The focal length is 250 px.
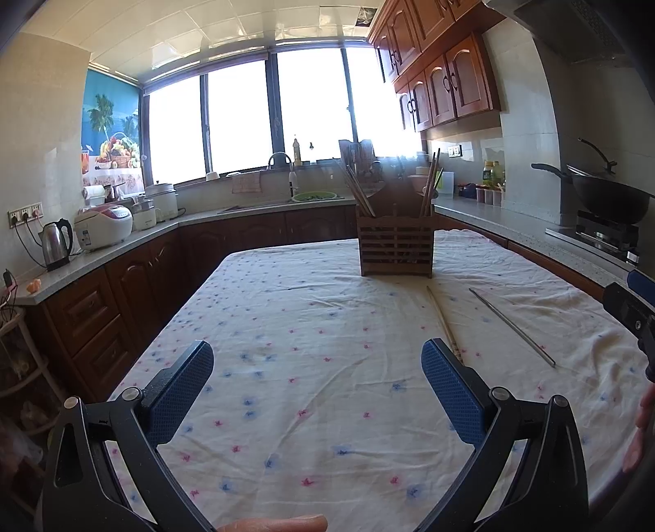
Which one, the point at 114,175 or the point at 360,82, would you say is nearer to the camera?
the point at 114,175

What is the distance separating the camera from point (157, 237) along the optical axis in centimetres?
122.9

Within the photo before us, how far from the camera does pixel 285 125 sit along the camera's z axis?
6.362 feet

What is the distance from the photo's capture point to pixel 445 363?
0.085m

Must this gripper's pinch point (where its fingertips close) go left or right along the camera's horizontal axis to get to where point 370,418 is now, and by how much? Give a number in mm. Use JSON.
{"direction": "right", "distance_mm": 48}

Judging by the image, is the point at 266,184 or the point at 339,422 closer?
the point at 339,422

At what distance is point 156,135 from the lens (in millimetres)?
1876

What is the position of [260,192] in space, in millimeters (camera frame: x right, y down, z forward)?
(-440, -611, 1929)

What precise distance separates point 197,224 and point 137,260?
0.509 m

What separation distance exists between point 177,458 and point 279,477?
9.0 cm

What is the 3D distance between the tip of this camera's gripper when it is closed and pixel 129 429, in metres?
0.100

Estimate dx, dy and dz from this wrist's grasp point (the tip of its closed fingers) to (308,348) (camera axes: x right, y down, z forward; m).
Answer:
(-0.008, 0.061, 0.163)

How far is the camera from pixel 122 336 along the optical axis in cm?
86.0

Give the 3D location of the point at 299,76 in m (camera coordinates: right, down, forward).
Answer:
(-0.144, -1.723, 1.785)

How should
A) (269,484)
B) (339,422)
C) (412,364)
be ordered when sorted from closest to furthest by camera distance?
(269,484), (339,422), (412,364)

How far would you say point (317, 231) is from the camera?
59.34 inches

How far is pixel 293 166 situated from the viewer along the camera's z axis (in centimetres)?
188.3

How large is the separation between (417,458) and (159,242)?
1507 millimetres

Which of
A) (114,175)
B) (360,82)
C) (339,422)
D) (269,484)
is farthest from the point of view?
(360,82)

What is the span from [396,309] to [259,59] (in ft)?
7.979

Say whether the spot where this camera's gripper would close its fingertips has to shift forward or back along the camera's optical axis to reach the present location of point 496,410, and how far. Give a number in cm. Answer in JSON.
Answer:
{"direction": "back", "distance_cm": 7.7}

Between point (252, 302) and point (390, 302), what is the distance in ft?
0.750

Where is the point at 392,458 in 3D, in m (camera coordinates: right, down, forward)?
(0.058, 0.143, 0.144)

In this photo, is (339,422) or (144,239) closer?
(339,422)

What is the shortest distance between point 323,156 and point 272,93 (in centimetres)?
76.1

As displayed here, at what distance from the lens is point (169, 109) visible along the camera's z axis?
1.797m

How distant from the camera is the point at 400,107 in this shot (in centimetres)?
170.7
